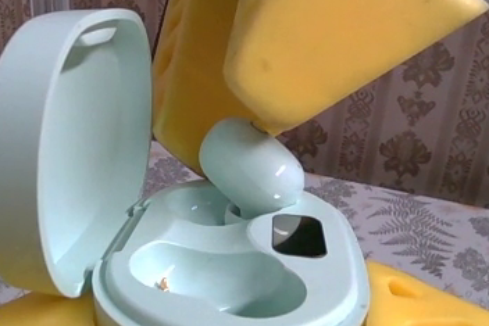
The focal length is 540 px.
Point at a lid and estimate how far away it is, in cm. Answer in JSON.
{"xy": [67, 111], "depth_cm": 8.7}
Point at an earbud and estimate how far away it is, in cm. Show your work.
Position in the image: (252, 168)
Opposite edges: (215, 127), (285, 205)
Span in the image = √((285 − 215)² + (205 − 127)²) = 105 px
Physical span ≈ 1.9 cm
Distance from the camera = focal length × physical span / span in the image = 540 × 1.9 / 105 = 9.8 cm
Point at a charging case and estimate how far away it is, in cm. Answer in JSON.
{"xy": [188, 319], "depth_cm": 6.4}
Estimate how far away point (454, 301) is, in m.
0.074
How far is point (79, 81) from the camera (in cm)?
9.1
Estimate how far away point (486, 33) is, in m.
0.650
